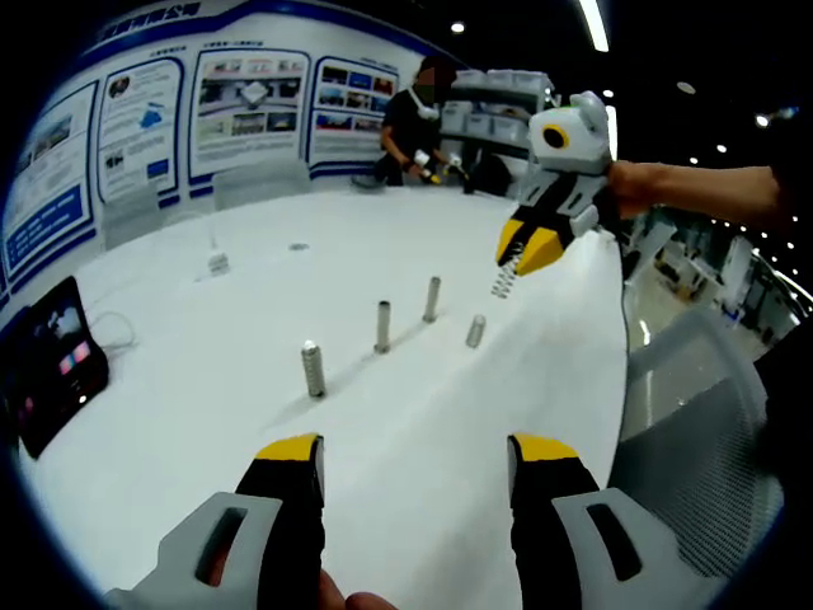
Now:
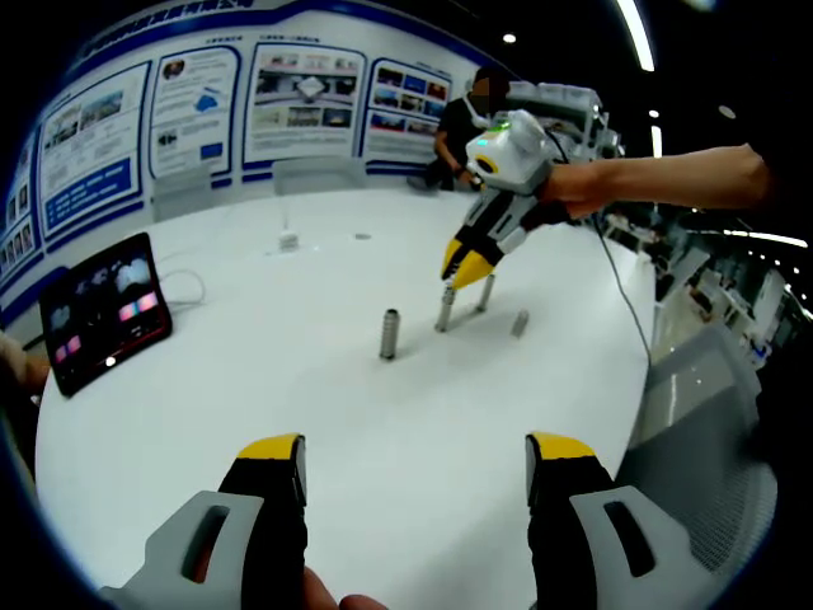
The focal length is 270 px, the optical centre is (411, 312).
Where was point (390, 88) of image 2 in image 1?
[335, 86]
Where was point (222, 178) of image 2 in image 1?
[170, 196]
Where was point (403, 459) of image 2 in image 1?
[344, 521]
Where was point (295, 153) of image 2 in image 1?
[241, 162]
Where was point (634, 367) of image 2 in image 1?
[613, 362]
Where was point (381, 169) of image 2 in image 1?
[328, 171]
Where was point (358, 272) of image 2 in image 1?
[291, 290]
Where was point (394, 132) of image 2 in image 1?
[340, 131]
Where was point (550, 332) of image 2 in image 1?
[512, 336]
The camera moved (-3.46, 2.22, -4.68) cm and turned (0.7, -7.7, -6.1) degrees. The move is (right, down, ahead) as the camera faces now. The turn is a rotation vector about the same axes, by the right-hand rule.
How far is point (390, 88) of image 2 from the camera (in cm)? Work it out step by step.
In image 1: (335, 86)
Lens distortion: too large to triangulate
Depth by eye ≈ 176.6 cm
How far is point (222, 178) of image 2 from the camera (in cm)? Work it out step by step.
In image 1: (170, 196)
Lens distortion: too large to triangulate
Depth by eye ≈ 142.8 cm
